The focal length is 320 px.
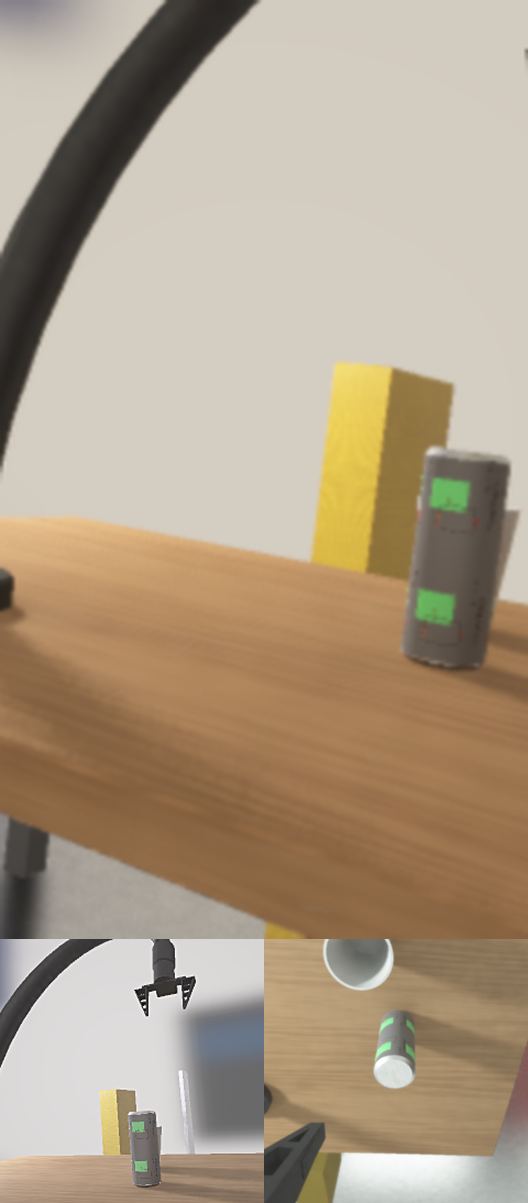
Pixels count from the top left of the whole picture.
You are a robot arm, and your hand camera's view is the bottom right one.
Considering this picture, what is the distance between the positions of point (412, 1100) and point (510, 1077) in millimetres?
186

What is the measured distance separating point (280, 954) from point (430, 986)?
0.703 ft

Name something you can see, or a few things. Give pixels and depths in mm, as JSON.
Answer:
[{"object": "cup", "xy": [359, 958], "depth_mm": 430}, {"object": "can", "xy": [396, 1050], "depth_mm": 399}]

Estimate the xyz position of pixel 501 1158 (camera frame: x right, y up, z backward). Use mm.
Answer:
(714, -588, -2109)

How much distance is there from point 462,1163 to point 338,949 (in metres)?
2.00

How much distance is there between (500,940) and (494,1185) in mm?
2207

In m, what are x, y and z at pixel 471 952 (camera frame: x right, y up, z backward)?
(0.105, 0.165, -0.440)

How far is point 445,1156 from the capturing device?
2119 millimetres

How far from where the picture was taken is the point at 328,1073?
1.888 feet

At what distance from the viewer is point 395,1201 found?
96.33 inches

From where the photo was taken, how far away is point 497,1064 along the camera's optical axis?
550mm

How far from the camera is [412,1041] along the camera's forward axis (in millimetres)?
444

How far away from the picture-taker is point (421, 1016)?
0.50 metres

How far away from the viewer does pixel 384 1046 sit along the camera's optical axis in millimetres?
414

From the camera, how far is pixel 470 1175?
222.9 cm
